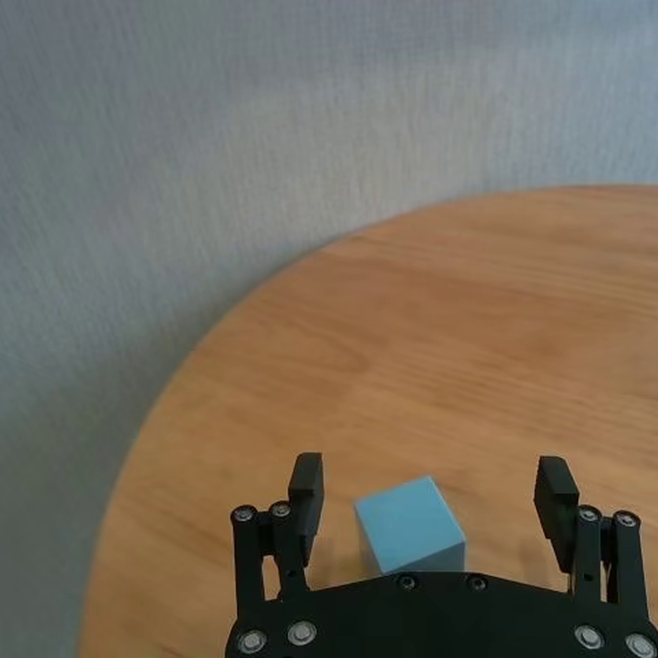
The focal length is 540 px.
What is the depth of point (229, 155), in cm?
35.7
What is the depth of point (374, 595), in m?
0.103
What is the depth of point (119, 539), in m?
0.216
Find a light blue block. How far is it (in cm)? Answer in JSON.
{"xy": [410, 531], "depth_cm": 17.9}
